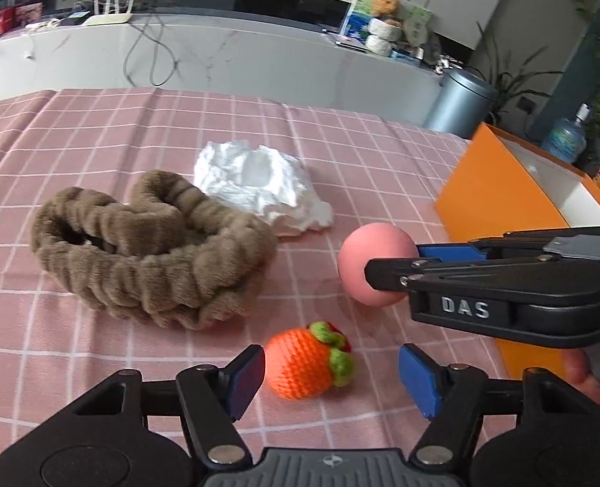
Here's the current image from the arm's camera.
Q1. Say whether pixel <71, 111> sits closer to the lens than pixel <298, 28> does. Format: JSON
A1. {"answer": true}

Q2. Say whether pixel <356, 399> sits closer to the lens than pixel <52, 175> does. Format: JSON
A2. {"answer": true}

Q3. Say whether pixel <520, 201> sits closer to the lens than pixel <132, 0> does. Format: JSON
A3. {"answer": true}

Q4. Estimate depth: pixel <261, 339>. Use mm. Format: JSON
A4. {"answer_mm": 218}

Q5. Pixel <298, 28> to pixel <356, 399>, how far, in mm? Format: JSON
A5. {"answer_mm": 1662}

